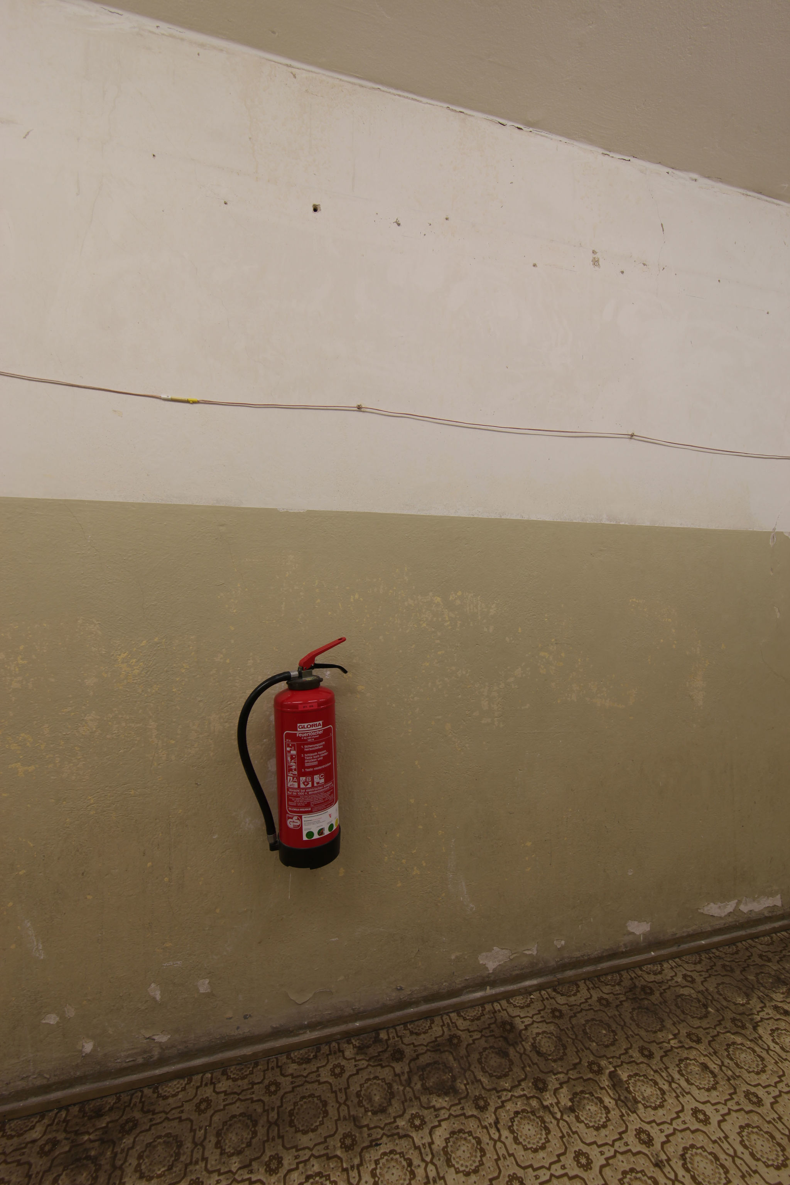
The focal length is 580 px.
The camera sees the black extinguisher hose at a depth of 1.44 m.
In this image, the depth of the fire extinguisher is roughly 1.38 m.
The spot at pixel (559,2) appears at a camera distance of 1.41 m.
When the spot at pixel (381,1015) and the spot at pixel (26,378) are compared by distance to the camera, the closer is the spot at pixel (26,378).
The distance between the camera and the spot at pixel (176,970) comes out to 1.47 m.
